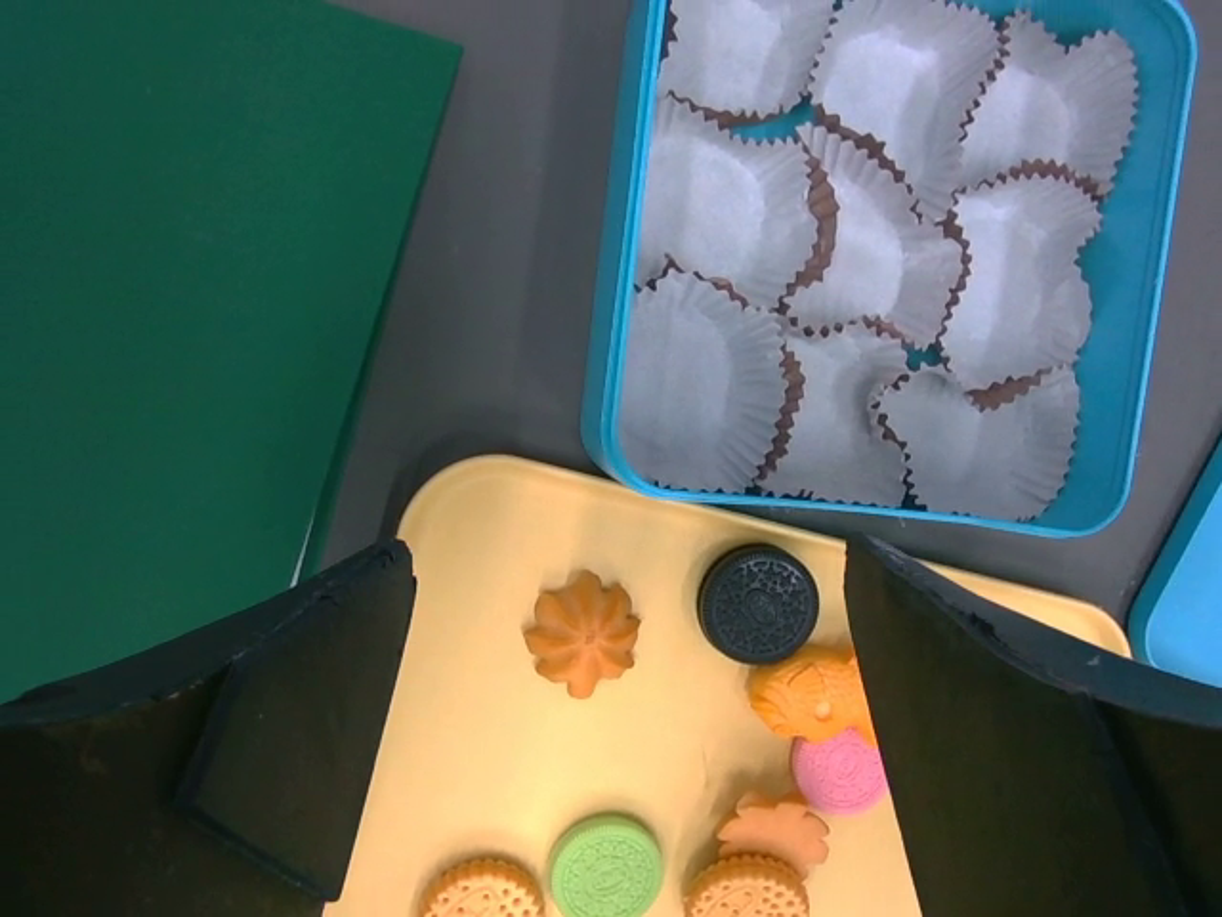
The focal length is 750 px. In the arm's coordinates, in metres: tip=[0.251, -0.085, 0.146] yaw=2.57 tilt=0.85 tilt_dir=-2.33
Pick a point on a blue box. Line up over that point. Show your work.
Blue box: at (621, 287)
Where the gripper would land: (558, 497)
Gap right in the picture ≈ 0.015 m
Gap up in the picture ≈ 0.068 m
Picture right, in the arm's axes = (cos(yaw), sin(yaw)) = (cos(2.57), sin(2.57)) = (-0.841, 0.541)
Picture up, in the arm's axes = (-sin(yaw), cos(yaw)) = (-0.541, -0.841)
Move = gap right × picture right + gap up × picture up = 0.015 × (-0.841, 0.541) + 0.068 × (-0.541, -0.841) = (-0.049, -0.049) m
New position = tip + move = (0.251, -0.085) + (-0.049, -0.049) = (0.202, -0.134) m
Length of the move = √((-0.049)² + (-0.049)²) = 0.069 m
Already lined up (within 0.02 m)? 0.069 ≥ 0.02, so no
